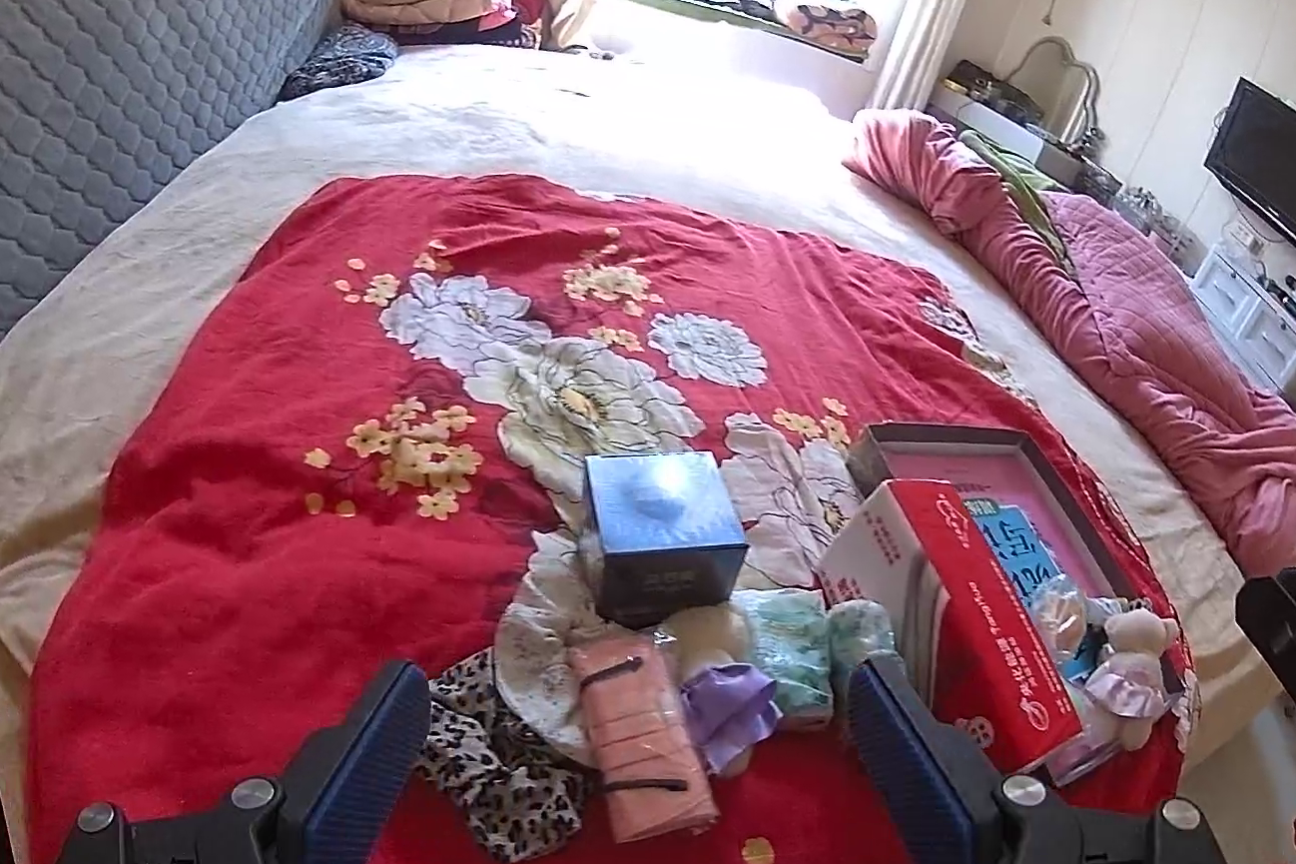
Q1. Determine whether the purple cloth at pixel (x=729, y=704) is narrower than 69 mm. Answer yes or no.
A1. Yes

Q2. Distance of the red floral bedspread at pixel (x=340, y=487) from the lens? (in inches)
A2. 14 in

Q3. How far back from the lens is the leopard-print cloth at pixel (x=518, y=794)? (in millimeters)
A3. 241 mm

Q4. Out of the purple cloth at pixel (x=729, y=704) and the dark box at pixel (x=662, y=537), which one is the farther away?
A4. The dark box

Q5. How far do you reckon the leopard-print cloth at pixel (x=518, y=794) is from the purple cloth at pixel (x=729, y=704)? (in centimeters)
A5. 10 cm

